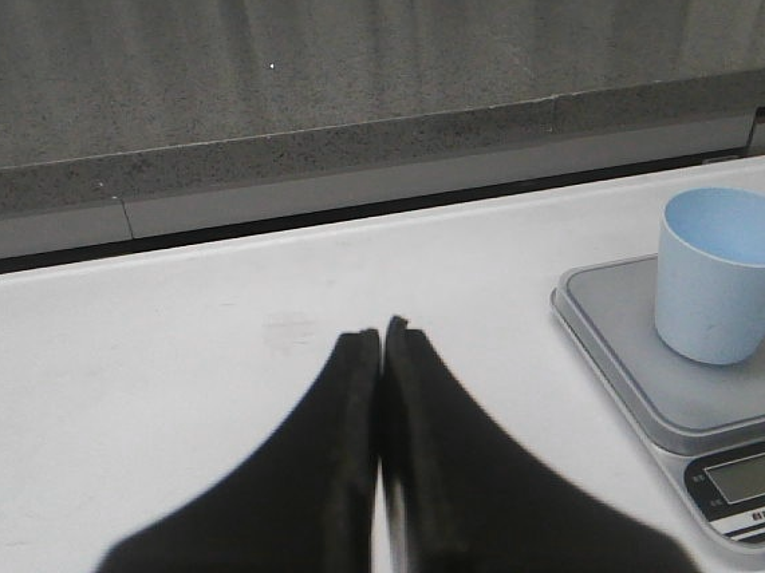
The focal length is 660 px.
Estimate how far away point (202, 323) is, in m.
0.489
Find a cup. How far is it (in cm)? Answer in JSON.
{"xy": [732, 244], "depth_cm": 39.1}
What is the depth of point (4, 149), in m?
0.528
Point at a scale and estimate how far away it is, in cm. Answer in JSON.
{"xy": [722, 429], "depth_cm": 34.6}
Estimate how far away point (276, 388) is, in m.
0.432
